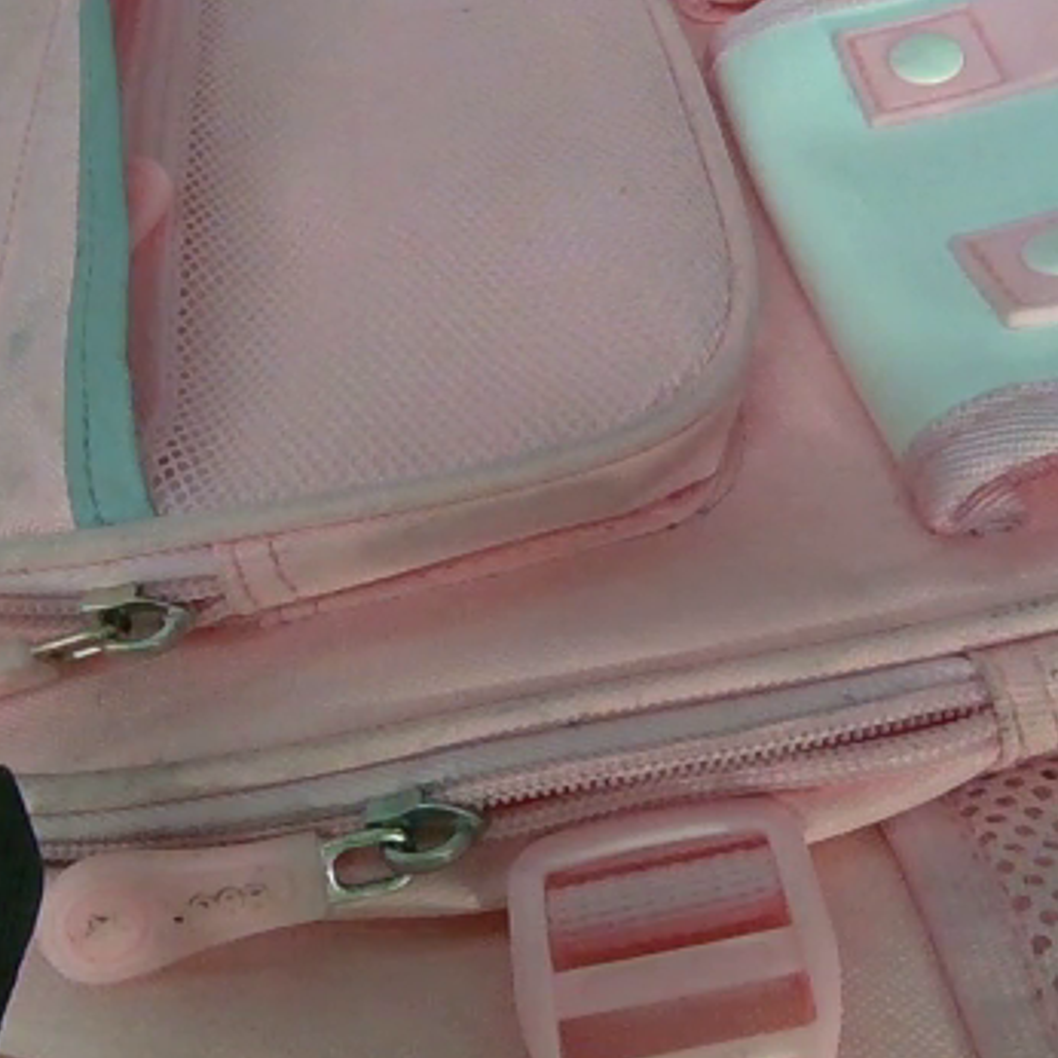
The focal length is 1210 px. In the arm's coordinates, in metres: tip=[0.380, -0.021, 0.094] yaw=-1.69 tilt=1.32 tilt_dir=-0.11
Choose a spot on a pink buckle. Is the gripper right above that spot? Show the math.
Pink buckle: pixel (665, 955)
Going straight down, the gripper lands at: (650, 1029)
Offset right in the picture ≈ 0.002 m
Offset up in the picture ≈ 0.007 m
Picture right, in the arm's axes = (cos(yaw), sin(yaw)) = (cos(-1.69), sin(-1.69)) = (-0.119, -0.993)
Picture up, in the arm's axes = (-sin(yaw), cos(yaw)) = (0.993, -0.119)
Move = offset right · picture right + offset up · picture up = 0.002 · (-0.119, -0.993) + 0.007 · (0.993, -0.119) = (0.007, -0.003) m
Goal = tip + move = (0.380, -0.021) + (0.007, -0.003) = (0.387, -0.024) m
Distance to move = √(0.007² + (-0.003)²) = 0.008 m
Lined up (within 0.02 m)? 0.008 < 0.02, so yes
